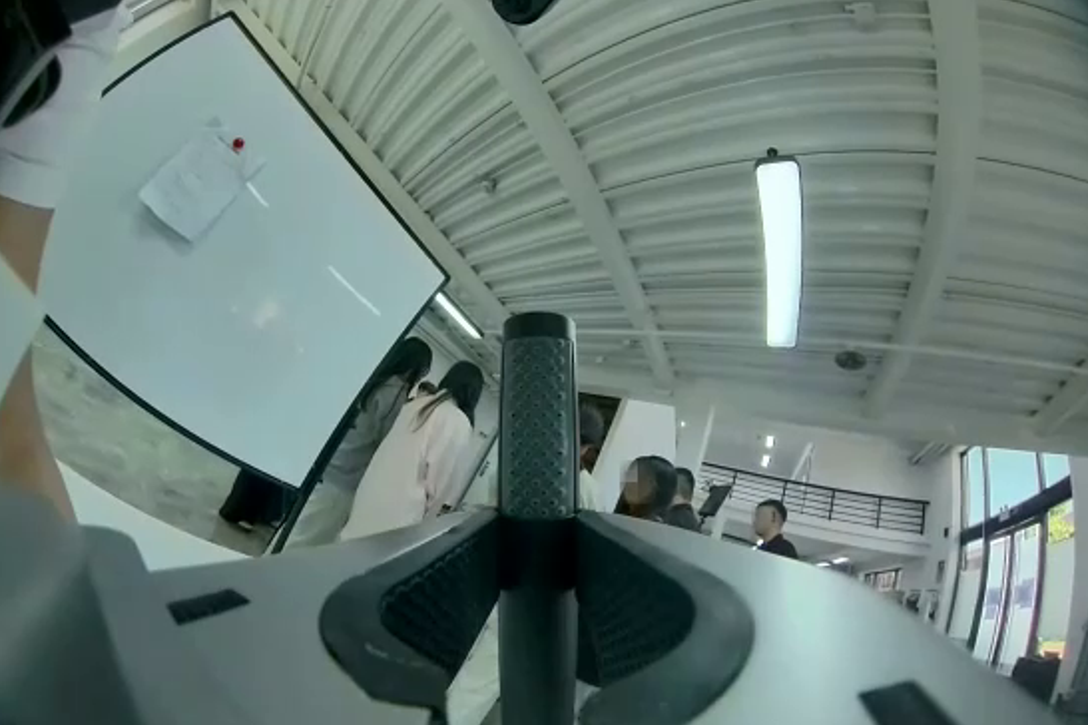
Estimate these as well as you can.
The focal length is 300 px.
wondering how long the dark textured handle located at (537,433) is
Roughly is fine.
Looks like 3 in.
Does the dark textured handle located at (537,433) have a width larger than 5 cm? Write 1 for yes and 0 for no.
0
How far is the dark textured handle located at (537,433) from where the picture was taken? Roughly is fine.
Close to 4 in.
